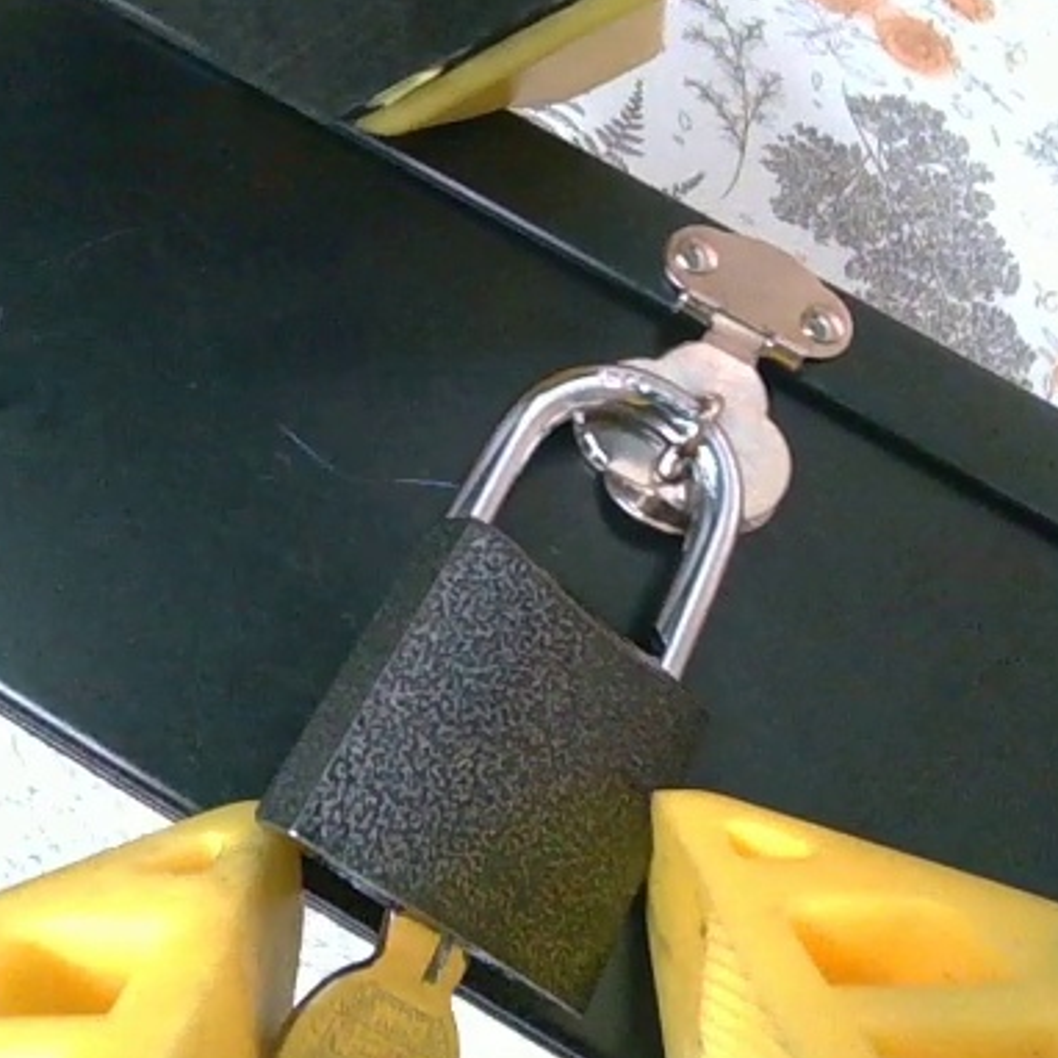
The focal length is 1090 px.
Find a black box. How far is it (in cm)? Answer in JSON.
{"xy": [9, 383], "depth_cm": 10.6}
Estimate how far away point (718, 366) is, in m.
0.12
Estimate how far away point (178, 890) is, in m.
0.07
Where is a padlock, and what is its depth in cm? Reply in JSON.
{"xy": [491, 754], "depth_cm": 8.6}
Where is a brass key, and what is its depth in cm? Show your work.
Position in the image: (369, 1037)
Edges: (301, 1003), (452, 1014)
Size in pixels = sqrt((452 - 301)^2 + (1014 - 1003)^2) = 151 px
True size: about 1.1 cm
Depth = focal length * true size / size in pixels = 1090 * 1.1 / 151 = 7.9 cm
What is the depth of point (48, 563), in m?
0.10
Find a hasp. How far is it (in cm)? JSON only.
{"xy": [757, 294], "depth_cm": 12.1}
